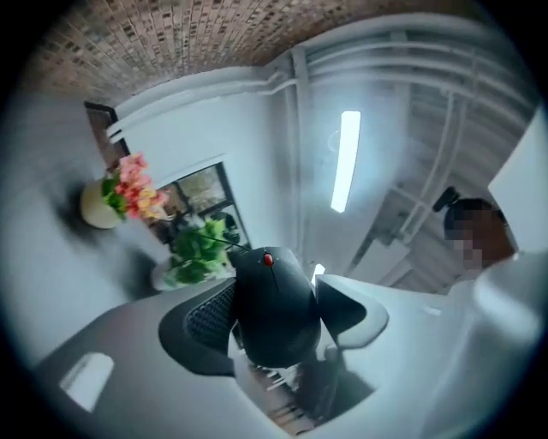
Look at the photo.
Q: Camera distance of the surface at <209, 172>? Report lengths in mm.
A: around 2123 mm
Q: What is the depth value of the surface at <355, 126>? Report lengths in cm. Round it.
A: around 99 cm
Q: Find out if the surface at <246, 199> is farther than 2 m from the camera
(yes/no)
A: yes
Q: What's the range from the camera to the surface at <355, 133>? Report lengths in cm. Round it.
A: around 103 cm
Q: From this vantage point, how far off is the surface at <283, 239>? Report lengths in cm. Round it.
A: around 431 cm
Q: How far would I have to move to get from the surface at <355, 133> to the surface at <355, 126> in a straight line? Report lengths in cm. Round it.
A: around 7 cm
